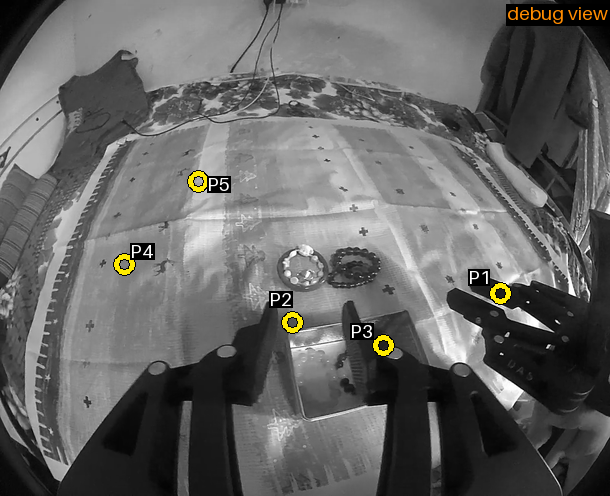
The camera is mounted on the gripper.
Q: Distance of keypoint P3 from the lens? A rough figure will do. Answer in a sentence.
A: The camera is 3 inches from keypoint P3.
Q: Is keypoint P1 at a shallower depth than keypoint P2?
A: Yes
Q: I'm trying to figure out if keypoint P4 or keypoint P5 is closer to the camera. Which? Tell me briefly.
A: Keypoint P4, it seems.
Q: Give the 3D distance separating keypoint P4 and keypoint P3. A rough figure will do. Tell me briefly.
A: Around 15 inches, point to point.
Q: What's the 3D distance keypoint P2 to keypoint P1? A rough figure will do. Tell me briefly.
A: About 9 inches.
